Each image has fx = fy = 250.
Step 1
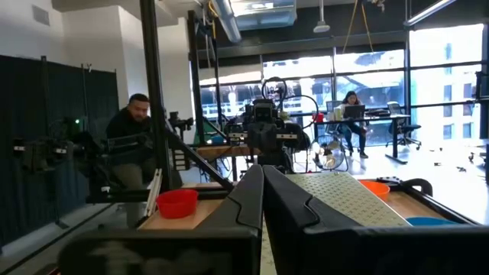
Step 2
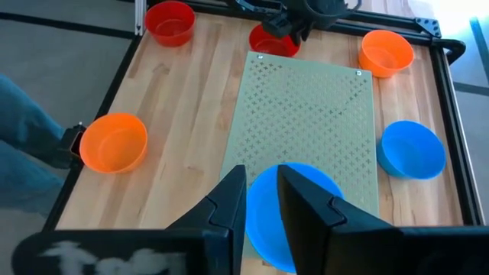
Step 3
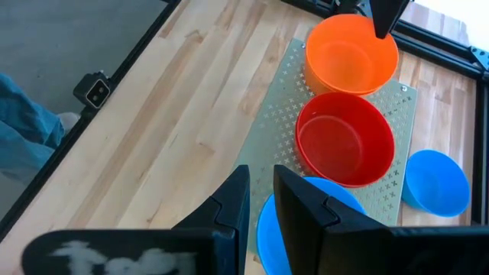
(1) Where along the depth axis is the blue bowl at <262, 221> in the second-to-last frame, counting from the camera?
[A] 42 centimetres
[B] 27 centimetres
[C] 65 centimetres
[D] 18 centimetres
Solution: B
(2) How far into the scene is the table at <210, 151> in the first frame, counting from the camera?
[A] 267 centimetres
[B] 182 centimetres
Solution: B
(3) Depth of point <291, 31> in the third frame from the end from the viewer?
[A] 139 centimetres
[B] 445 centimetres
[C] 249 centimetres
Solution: B
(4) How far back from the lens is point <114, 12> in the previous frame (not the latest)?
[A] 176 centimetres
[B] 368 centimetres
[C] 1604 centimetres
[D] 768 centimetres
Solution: A
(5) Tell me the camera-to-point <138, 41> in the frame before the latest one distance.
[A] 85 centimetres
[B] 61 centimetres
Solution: B
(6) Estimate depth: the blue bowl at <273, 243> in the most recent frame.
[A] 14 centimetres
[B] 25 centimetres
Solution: B
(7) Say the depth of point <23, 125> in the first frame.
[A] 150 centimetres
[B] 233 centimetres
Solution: B
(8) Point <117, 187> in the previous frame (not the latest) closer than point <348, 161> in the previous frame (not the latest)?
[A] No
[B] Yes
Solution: A
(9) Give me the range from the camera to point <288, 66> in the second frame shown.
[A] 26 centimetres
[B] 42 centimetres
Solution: B
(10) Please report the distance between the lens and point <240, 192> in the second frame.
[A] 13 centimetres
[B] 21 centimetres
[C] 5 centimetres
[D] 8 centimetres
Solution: D
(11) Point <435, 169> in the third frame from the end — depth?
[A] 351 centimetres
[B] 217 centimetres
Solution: A
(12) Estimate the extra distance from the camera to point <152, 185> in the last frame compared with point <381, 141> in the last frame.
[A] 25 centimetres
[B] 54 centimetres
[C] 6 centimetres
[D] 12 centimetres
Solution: D
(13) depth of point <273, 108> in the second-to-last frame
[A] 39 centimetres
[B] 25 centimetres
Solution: A
